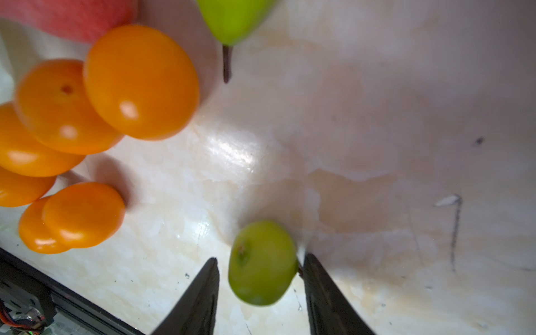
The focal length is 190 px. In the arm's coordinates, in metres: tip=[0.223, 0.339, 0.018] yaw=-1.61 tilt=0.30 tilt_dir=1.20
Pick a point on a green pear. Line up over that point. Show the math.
Green pear: pixel (261, 265)
Spot straight below the gripper: (258, 266)
Gap right in the image ≈ 0.005 m
Gap up in the image ≈ 0.016 m
Image right, in the arm's axes = (cos(yaw), sin(yaw)) = (cos(-1.61), sin(-1.61)) = (-0.039, -0.999)
Image up, in the arm's axes = (-sin(yaw), cos(yaw)) = (0.999, -0.039)
Move = gap right * image right + gap up * image up = 0.005 * (-0.039, -0.999) + 0.016 * (0.999, -0.039) = (0.016, -0.006) m
Target = tip + move = (0.223, 0.339) + (0.016, -0.006) = (0.239, 0.333) m
Length of the move = sqrt(0.016^2 + (-0.006)^2) = 0.017 m
Lined up before the move (within 0.02 m)? 0.017 < 0.02, so yes
